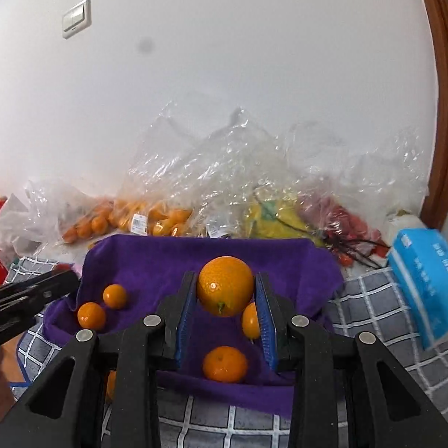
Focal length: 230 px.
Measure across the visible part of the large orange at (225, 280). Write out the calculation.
Physical size ≈ 3.2 cm
Edge pixels: (225, 256), (225, 317)
Size in the image = 317 - 256 = 61 px
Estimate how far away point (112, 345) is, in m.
0.06
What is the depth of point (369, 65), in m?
0.28
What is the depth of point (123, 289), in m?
0.28
